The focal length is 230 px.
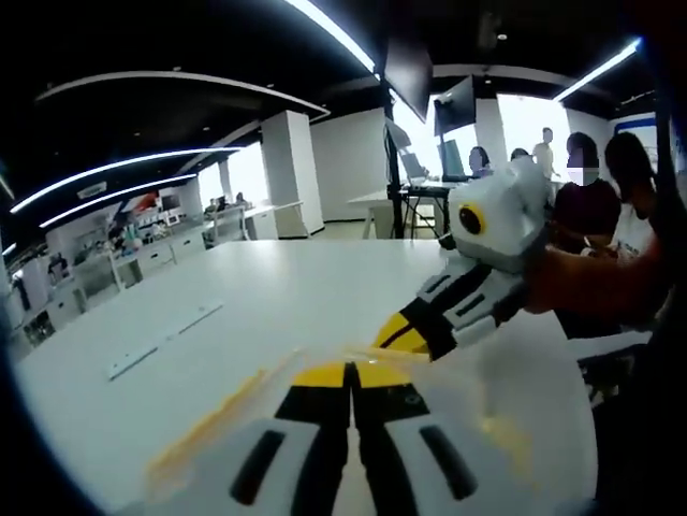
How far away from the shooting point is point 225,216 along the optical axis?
2366 millimetres

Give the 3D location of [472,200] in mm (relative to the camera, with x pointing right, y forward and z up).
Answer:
(90, 141, 41)

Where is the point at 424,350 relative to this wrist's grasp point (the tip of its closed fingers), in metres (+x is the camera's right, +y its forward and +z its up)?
(0.057, 0.018, -0.015)

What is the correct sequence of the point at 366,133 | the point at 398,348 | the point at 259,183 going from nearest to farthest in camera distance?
the point at 398,348, the point at 366,133, the point at 259,183

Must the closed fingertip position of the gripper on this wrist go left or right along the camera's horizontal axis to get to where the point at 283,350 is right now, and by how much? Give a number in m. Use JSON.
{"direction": "left", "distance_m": 0.080}

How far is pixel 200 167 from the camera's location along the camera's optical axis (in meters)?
5.93

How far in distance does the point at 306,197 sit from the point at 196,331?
15.204 feet

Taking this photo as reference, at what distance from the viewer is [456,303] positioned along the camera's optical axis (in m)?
0.16

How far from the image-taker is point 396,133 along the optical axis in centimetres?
71.7

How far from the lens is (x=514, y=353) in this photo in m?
0.19

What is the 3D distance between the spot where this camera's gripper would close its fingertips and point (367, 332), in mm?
176

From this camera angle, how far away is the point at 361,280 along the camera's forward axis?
452mm

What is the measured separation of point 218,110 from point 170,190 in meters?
4.69

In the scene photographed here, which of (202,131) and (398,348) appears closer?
(398,348)

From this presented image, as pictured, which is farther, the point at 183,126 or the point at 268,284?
the point at 183,126

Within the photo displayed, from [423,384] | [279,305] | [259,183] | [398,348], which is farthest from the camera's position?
[259,183]

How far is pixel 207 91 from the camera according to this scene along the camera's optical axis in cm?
230.0

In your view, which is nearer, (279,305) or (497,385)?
(497,385)

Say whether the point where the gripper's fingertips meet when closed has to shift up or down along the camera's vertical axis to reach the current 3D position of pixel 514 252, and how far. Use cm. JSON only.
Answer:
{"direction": "up", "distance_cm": 5.4}

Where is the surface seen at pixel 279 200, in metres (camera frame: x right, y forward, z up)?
(-1.494, 4.720, 1.248)

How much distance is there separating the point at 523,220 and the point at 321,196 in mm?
6165

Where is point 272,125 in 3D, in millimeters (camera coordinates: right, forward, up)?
(-1645, 4134, 2878)

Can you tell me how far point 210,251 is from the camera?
3.090ft

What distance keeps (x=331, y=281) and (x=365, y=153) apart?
17.864 ft

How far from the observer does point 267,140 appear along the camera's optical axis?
4.31m

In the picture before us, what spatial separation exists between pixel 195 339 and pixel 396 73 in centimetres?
82.5

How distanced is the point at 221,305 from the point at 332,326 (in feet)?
0.83
